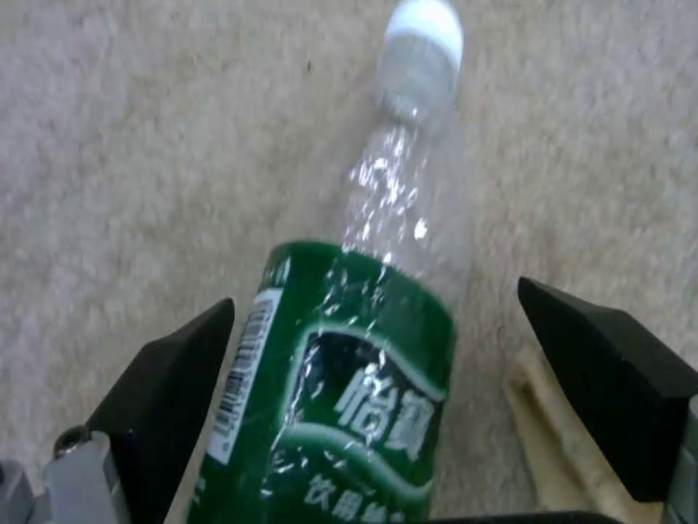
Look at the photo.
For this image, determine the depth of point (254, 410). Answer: Roughly 78 millimetres from the viewpoint.
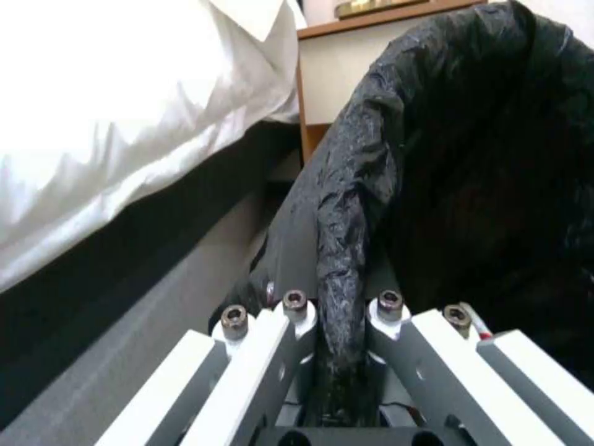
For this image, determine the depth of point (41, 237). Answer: Roughly 278 millimetres from the viewpoint.
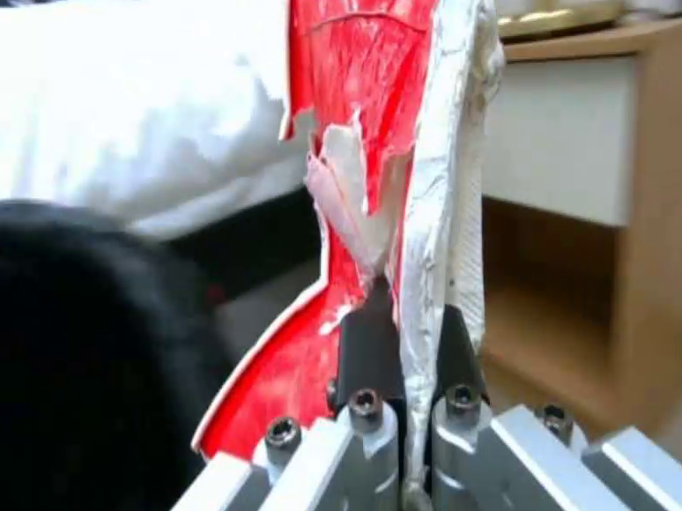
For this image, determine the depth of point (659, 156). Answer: Roughly 523 millimetres from the viewpoint.
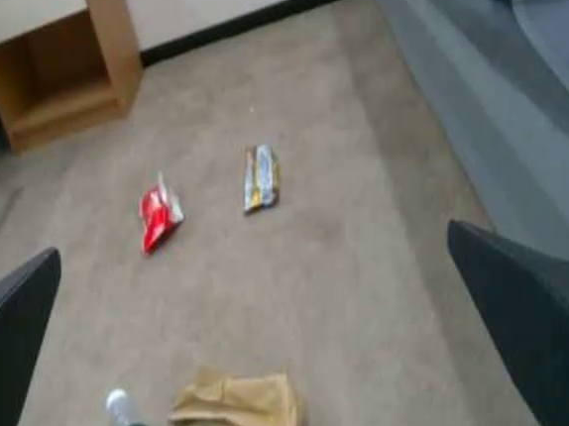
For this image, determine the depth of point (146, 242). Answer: Roughly 971 millimetres from the viewpoint.
